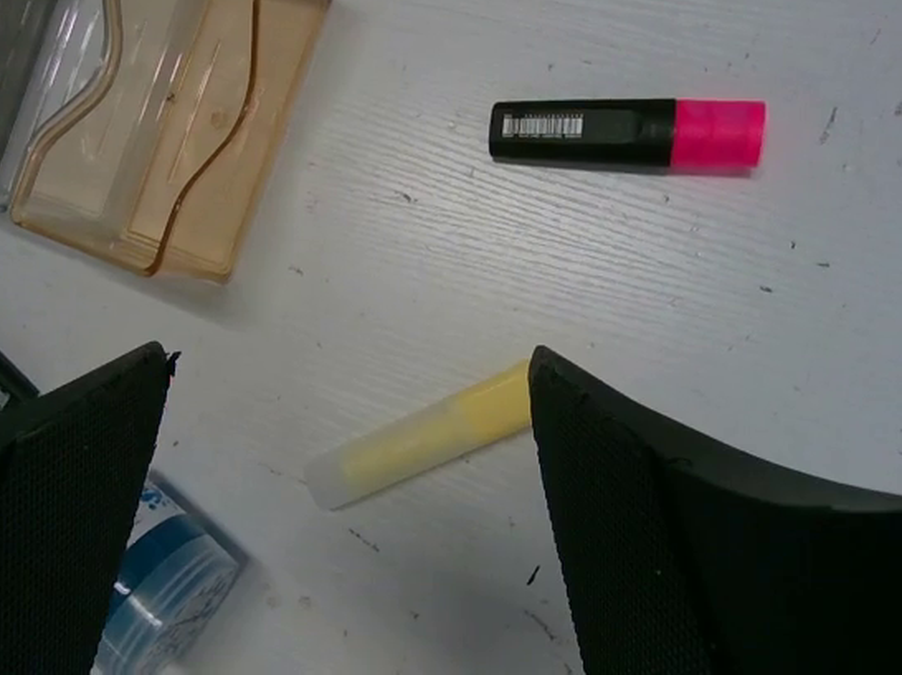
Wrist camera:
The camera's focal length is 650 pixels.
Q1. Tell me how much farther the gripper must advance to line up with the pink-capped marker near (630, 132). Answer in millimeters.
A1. ~128 millimeters

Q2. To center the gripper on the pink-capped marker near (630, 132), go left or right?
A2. Right

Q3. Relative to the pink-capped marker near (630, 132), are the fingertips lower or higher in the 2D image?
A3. Lower

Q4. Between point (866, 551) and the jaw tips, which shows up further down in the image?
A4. Point (866, 551)

